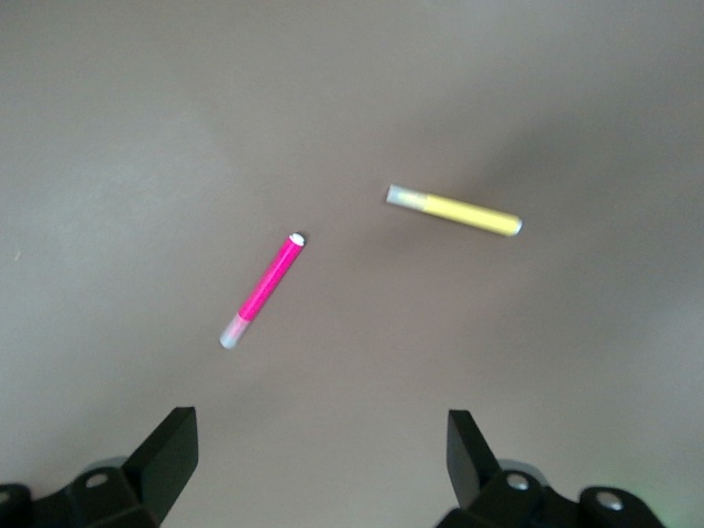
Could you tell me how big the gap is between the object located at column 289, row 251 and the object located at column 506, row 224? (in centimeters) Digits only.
8.4
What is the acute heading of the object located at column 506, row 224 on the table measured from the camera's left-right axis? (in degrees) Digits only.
16
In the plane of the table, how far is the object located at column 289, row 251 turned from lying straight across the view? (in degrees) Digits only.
54
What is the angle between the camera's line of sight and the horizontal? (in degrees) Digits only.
73
